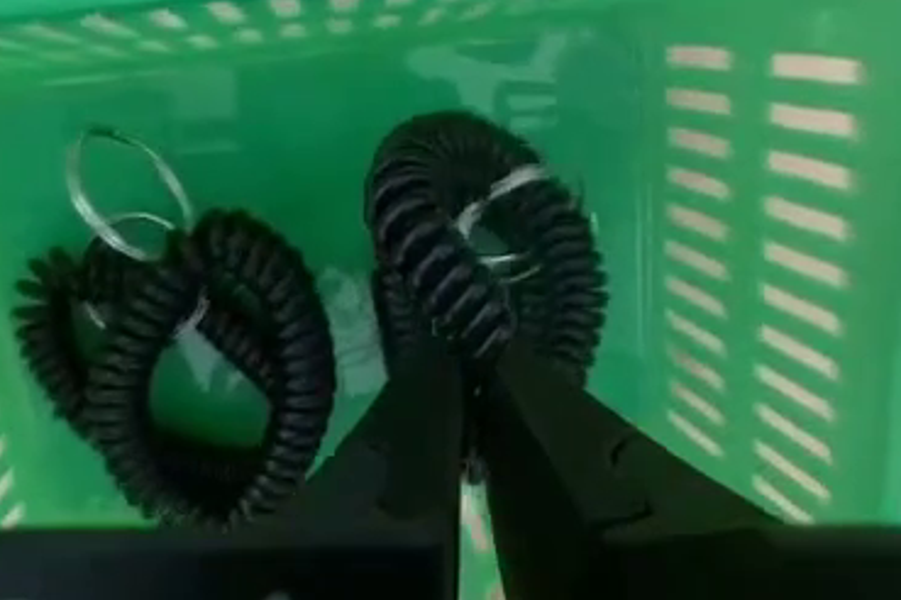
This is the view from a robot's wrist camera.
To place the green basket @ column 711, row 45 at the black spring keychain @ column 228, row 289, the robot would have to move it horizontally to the left in the image.
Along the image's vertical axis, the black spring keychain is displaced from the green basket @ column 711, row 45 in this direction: down.
